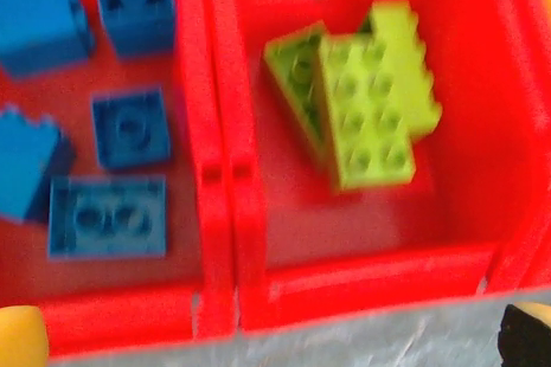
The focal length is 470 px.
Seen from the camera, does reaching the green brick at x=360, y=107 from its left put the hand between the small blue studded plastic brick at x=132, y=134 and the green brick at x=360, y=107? yes
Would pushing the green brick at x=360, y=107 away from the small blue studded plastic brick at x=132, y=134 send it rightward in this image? yes
